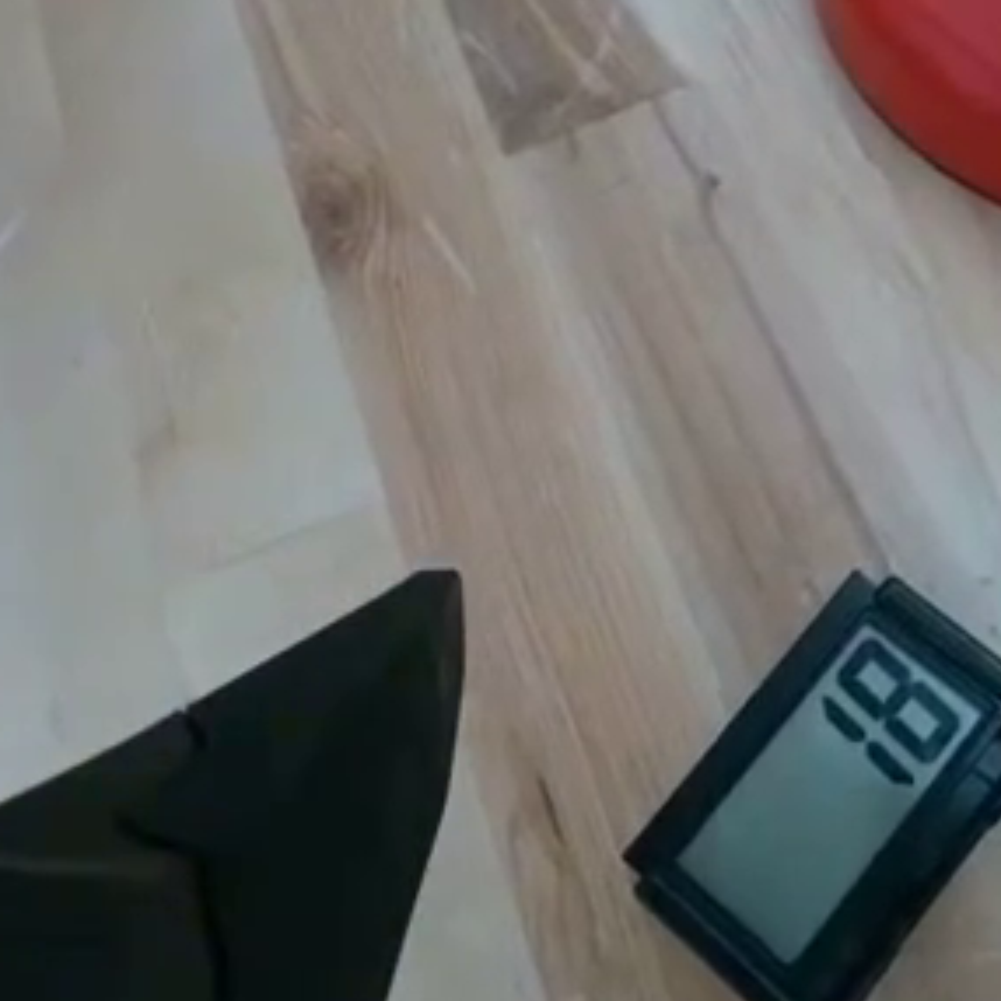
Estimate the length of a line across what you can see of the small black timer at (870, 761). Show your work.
Actual span ≈ 6.1 cm
Opposite edges: (716, 966), (969, 631)
Span in the image = √((969 - 716)² + (966 - 631)²) = 420 px
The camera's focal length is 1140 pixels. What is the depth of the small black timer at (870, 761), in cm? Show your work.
Depth = focal length · actual span / span in the image = 1140 · 6.1 / 420 = 16.6 cm
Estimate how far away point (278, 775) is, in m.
0.068
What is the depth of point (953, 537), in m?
0.193
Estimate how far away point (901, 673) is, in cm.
17.5
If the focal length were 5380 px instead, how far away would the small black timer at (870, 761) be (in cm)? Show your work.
Depth = focal length · actual span / span in the image = 5380 · 6.1 / 420 = 78.1 cm
